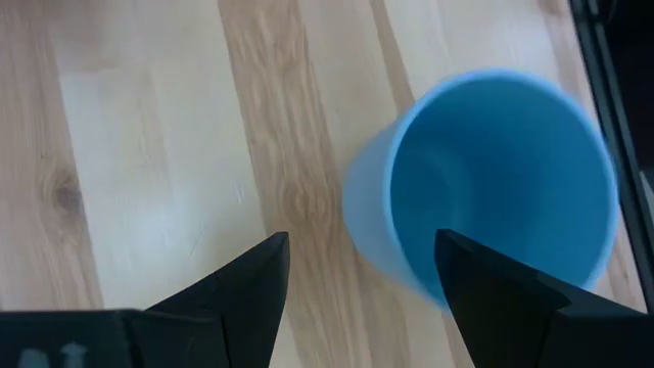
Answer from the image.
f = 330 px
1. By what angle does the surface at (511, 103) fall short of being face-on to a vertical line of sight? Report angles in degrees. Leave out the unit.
87
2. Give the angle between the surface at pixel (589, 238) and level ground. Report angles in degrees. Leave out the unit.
73
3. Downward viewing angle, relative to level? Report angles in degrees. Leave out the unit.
80
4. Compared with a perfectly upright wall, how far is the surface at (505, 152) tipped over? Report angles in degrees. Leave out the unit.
1
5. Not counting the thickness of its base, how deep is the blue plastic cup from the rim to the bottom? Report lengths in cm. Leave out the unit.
8.8
